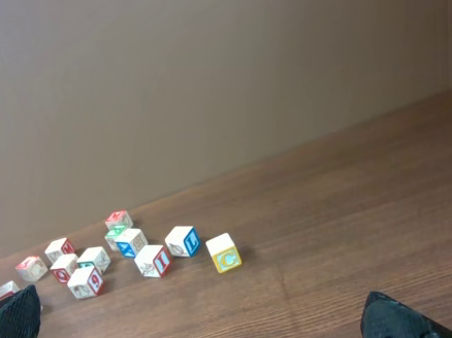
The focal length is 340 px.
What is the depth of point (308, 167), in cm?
54.0
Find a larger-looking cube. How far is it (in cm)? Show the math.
Pixel: (221, 247)
Endpoints: (217, 237), (230, 268)
Apparent size = sqrt((230 - 217)^2 + (268 - 237)^2) = 34 px
Real size: about 3.8 cm
Depth = focal length * real size / apparent size = 340 * 3.8 / 34 = 38.0 cm
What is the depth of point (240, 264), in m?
0.39
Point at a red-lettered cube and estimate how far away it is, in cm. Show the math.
Pixel: (65, 266)
Endpoints: (56, 277), (77, 256)
Apparent size = sqrt((77 - 56)^2 + (277 - 256)^2) = 30 px
Real size: about 4.2 cm
Depth = focal length * real size / apparent size = 340 * 4.2 / 30 = 47.6 cm
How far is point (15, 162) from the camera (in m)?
0.60
